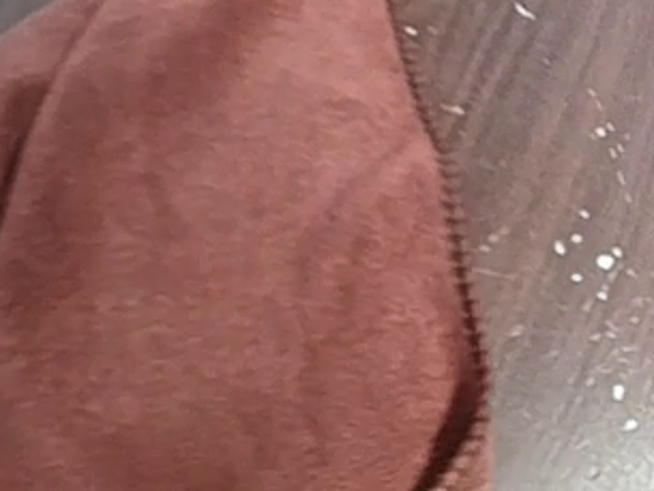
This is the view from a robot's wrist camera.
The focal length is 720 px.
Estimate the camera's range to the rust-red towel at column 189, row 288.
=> 185 millimeters
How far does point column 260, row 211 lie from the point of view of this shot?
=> 199 millimeters
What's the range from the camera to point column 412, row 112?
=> 222 millimeters
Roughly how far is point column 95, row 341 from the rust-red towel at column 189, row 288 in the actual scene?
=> 28 millimeters
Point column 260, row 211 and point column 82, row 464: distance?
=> 83 millimeters
